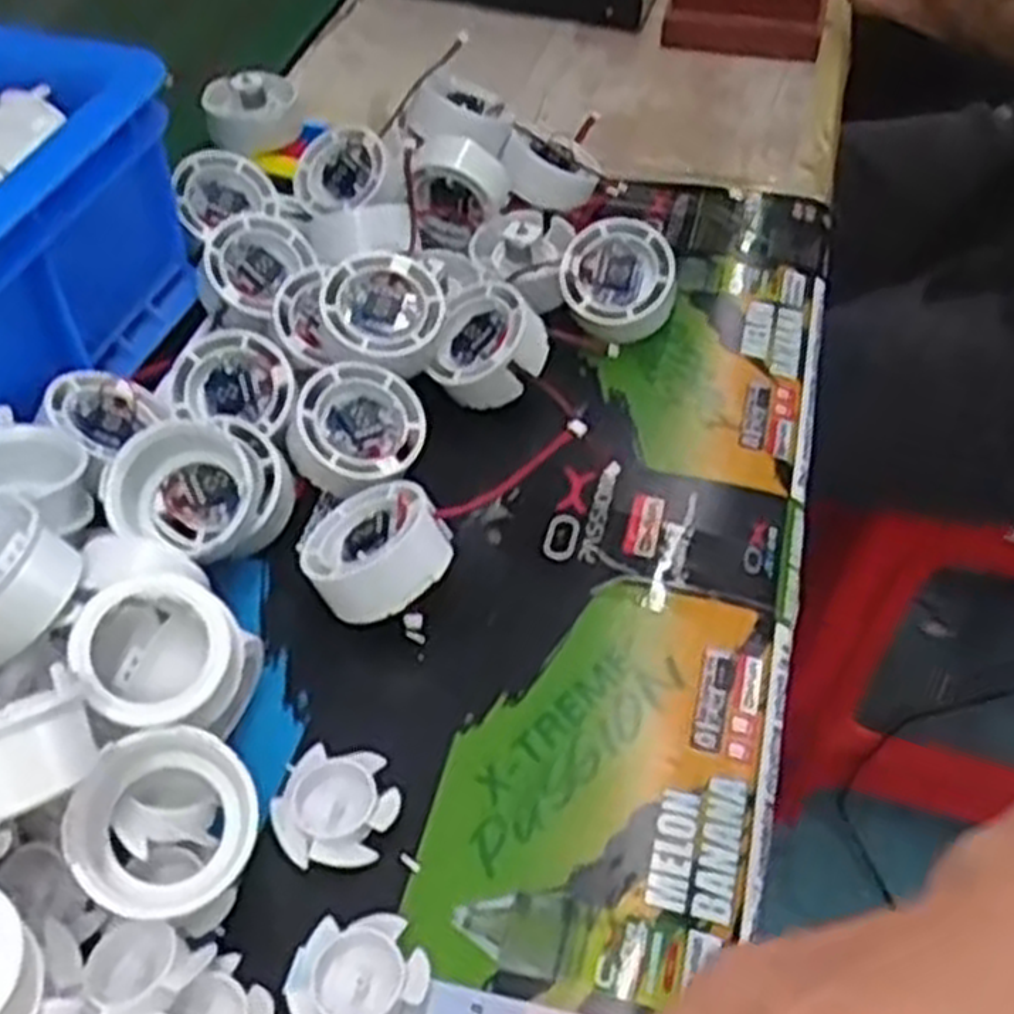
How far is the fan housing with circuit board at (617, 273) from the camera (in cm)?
53.6
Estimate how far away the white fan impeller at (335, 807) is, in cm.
37.5
